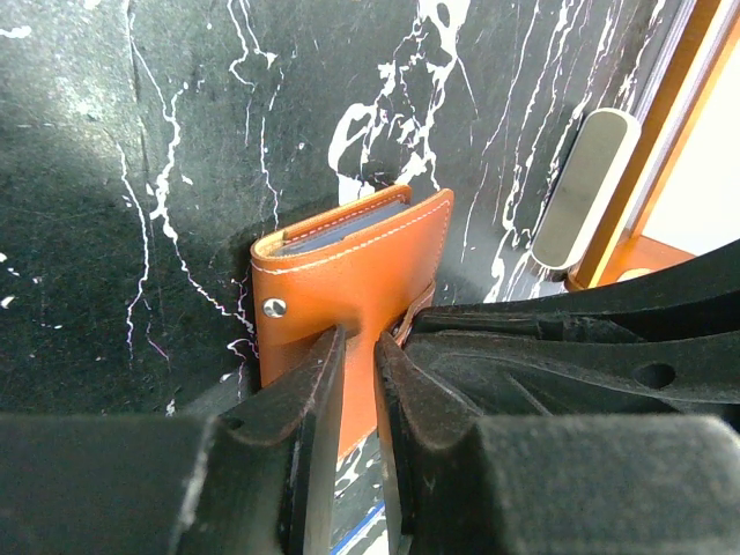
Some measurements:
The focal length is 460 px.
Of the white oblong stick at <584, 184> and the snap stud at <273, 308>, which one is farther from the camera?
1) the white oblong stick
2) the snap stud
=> 1
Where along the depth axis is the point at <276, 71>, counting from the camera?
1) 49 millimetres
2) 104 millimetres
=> 2
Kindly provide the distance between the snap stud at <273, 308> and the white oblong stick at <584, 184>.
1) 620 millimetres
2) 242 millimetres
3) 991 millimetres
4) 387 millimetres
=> 2
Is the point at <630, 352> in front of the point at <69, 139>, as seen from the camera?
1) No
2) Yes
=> 1
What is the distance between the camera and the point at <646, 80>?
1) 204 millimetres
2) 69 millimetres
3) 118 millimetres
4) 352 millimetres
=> 4
